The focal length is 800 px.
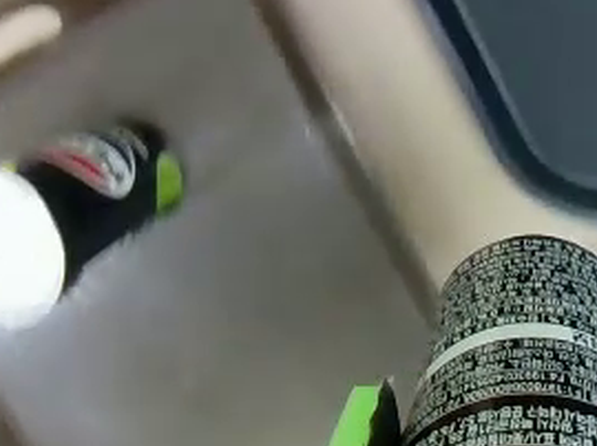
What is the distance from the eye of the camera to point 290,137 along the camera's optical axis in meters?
0.35

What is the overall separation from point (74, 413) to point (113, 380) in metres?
0.04

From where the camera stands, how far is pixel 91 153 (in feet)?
1.00

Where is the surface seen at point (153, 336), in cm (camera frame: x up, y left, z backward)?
(-5.7, 7.4, -40.2)

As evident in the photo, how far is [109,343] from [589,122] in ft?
0.85

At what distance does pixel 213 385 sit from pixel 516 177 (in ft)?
0.60

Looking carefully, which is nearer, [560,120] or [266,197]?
[560,120]

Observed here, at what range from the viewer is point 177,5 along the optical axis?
1.142 ft

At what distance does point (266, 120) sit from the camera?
1.164ft

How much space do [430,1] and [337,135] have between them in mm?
71

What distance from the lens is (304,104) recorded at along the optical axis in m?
0.35

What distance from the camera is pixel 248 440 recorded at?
1.346 ft

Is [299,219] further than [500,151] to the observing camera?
Yes

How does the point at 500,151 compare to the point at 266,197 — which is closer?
the point at 500,151

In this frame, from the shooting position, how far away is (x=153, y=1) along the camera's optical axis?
350mm

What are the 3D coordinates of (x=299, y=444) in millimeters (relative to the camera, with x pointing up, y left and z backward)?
(-114, 2, -405)

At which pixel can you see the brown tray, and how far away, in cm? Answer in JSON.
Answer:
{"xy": [231, 396], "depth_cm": 40.4}

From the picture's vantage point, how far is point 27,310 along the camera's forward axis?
10.71 inches
